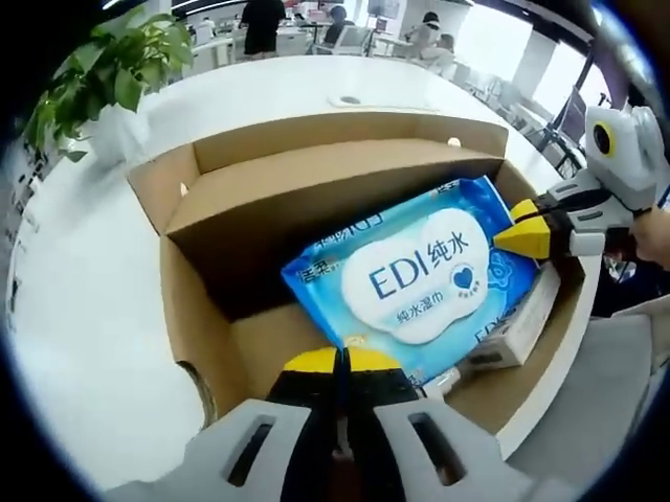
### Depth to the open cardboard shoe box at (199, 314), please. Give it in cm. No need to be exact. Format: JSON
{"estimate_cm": 9}

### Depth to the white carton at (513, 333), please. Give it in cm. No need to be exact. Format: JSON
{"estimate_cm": 11}

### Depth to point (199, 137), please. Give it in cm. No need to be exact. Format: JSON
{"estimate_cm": 27}

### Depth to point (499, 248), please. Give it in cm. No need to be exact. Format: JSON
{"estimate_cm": 14}

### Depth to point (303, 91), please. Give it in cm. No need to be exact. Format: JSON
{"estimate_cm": 38}

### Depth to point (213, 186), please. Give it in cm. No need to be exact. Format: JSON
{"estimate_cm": 14}

